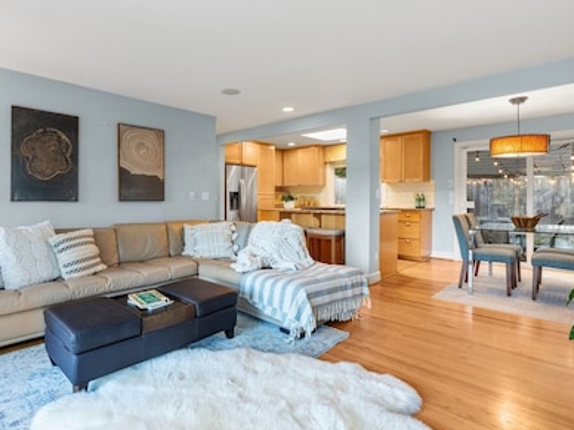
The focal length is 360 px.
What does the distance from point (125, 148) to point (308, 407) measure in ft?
11.3

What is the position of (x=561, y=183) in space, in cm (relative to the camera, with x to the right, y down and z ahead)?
(408, -49, 638)

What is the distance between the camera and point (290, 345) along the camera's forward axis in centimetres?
280

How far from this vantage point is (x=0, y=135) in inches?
119

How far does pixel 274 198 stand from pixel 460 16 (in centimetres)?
568

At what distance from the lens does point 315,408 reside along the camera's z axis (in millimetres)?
1893

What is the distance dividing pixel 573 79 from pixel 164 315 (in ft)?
12.8

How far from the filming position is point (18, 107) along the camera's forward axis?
311 cm

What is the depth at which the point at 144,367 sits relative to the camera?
7.16ft

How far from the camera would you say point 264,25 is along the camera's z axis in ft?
8.45

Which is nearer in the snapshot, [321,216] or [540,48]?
[540,48]

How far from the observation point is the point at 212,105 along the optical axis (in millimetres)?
4630

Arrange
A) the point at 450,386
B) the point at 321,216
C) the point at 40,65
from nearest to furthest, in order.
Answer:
the point at 450,386 < the point at 40,65 < the point at 321,216

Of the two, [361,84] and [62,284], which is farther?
[361,84]

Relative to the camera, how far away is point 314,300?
9.79 ft

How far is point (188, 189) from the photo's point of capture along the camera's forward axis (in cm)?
489

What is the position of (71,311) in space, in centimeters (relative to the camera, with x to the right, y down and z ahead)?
(-136, 60, 207)

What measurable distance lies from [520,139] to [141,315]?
14.9ft

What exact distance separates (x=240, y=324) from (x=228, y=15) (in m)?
2.43

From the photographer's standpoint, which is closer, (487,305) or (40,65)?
(40,65)

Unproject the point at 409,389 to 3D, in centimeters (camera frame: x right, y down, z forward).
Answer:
(66, 99, 223)

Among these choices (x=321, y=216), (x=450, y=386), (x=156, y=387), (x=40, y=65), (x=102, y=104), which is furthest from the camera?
(x=321, y=216)

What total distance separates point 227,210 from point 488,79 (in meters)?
4.40
